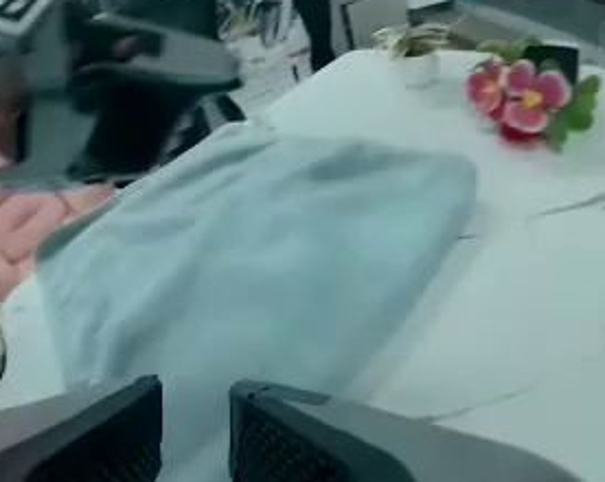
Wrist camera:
(1) Find the towel and give the pixel.
Solution: (x=261, y=235)
